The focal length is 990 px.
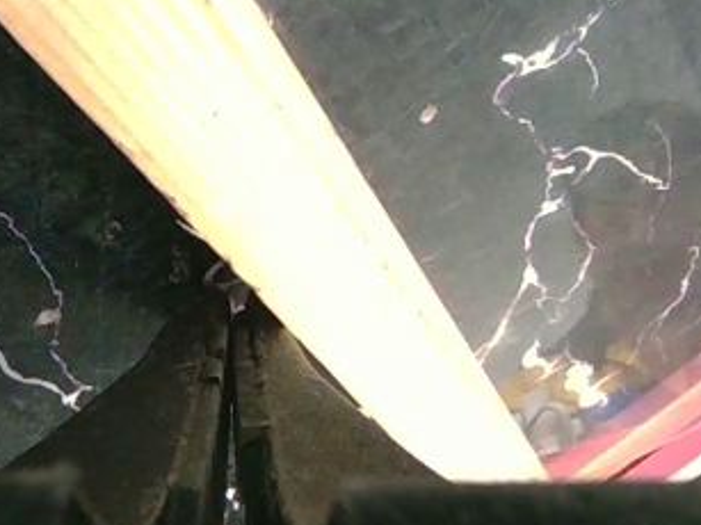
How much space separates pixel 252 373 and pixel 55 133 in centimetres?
3.6

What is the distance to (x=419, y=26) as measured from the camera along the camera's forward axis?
0.429ft

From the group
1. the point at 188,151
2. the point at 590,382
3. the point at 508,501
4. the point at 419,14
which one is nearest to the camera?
the point at 508,501

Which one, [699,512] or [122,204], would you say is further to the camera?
[122,204]

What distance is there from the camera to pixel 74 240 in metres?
0.12

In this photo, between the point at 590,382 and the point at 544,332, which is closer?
the point at 544,332

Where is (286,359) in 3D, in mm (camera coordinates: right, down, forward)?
(-7, 11, 110)

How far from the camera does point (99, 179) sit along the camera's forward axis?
12.0 cm

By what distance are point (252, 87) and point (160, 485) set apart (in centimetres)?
4.7

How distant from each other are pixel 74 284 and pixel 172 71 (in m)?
0.04

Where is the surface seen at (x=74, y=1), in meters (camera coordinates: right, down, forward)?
(-0.026, -0.024, 0.088)

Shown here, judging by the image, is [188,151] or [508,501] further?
[188,151]

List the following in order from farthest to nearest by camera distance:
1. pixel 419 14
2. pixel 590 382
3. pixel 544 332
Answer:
pixel 590 382
pixel 544 332
pixel 419 14

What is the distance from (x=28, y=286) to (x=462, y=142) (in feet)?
0.23

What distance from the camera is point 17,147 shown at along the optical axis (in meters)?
0.11

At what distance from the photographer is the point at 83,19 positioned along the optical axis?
0.09 metres

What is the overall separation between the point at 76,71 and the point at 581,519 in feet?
0.24

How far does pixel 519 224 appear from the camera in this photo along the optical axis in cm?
18.0

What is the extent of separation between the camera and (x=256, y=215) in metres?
0.12

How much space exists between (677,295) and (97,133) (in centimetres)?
16.4

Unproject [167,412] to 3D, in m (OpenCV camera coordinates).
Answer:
(-0.017, 0.014, 0.093)

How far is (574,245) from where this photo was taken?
0.644 ft

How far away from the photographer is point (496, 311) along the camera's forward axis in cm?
19.9
